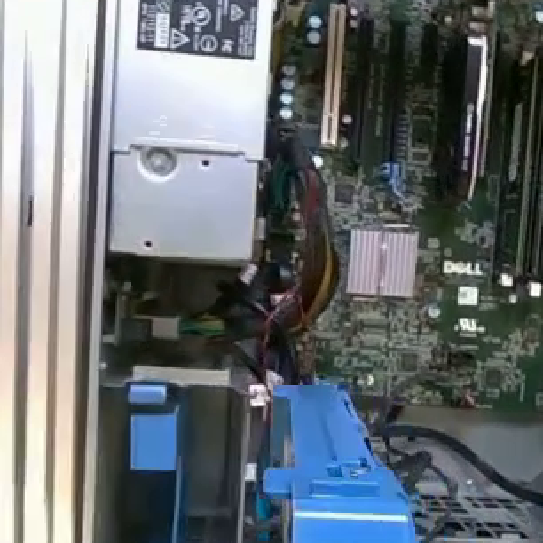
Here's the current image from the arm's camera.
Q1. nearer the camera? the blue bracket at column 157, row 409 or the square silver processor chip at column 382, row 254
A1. the blue bracket

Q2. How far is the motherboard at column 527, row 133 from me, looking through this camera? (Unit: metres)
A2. 0.461 m

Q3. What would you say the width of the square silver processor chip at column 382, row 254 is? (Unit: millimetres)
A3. 44 mm

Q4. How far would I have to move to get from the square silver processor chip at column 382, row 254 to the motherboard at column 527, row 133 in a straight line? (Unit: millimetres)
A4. 125 mm

